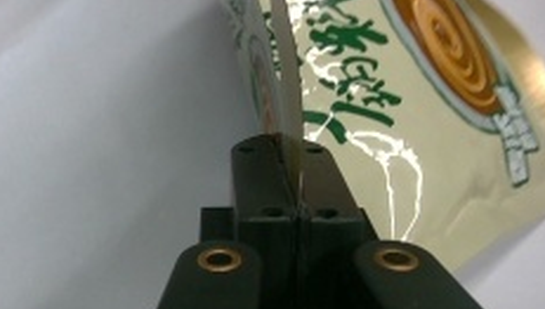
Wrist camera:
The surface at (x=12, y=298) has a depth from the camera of 0.106 m.
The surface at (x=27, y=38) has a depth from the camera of 0.139 m.
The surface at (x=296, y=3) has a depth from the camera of 0.154 m.
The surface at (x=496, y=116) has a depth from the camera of 0.166 m.
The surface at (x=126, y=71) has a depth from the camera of 0.144 m.
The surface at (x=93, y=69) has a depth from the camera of 0.141 m.
